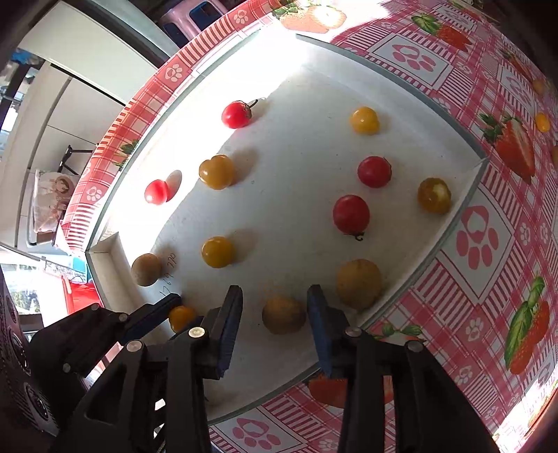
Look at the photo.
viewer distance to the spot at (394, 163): 11.8 centimeters.
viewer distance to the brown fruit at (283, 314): 11.5 centimeters.
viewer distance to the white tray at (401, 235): 11.5 centimeters.
